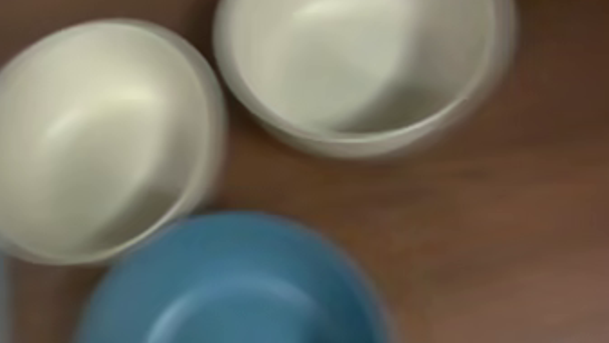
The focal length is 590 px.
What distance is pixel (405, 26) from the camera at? About 44.2 cm
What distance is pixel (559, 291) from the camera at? About 36.9 cm
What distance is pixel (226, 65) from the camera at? About 40.1 cm
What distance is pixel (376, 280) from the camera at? About 37.7 cm
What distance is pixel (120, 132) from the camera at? About 42.8 cm
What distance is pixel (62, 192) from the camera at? About 41.1 cm
